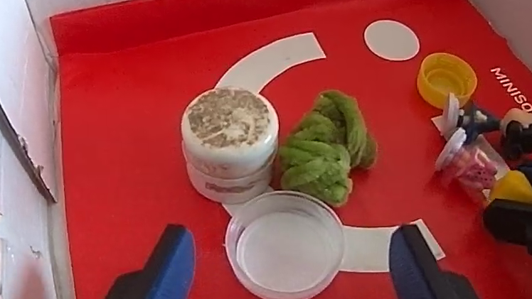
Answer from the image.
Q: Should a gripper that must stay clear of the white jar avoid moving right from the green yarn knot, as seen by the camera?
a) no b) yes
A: a
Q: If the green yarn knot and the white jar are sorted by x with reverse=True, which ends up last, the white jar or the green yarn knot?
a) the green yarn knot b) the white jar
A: b
